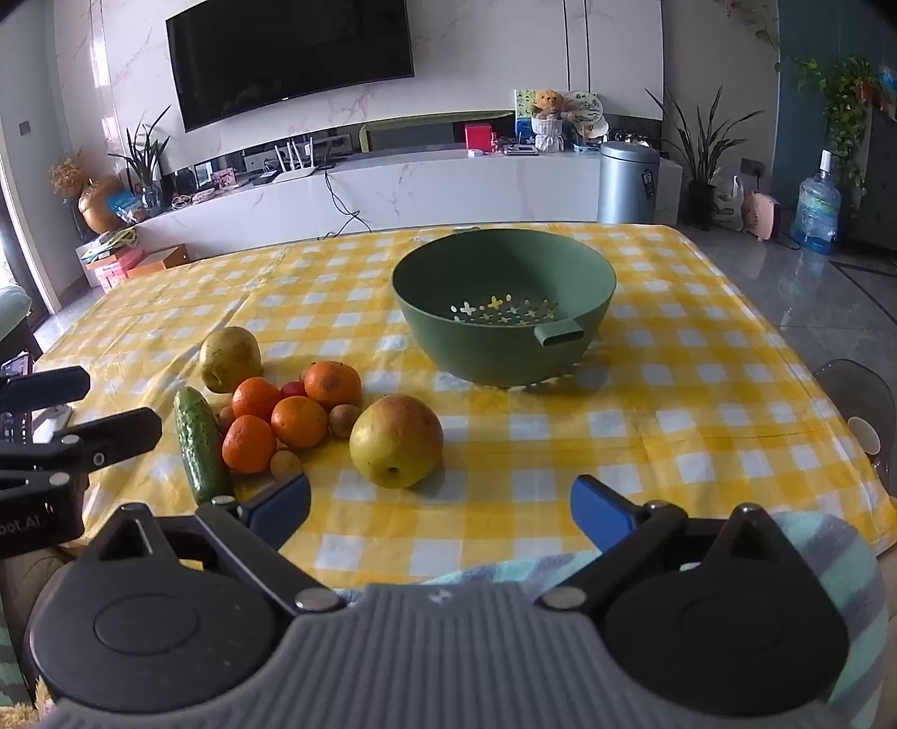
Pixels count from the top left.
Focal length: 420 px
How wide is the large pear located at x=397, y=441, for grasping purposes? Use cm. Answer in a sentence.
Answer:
The large pear located at x=397, y=441 is roughly 6.3 cm across.
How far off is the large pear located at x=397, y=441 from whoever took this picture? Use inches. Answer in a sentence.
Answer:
From the lens, the large pear located at x=397, y=441 is about 10.2 in away.
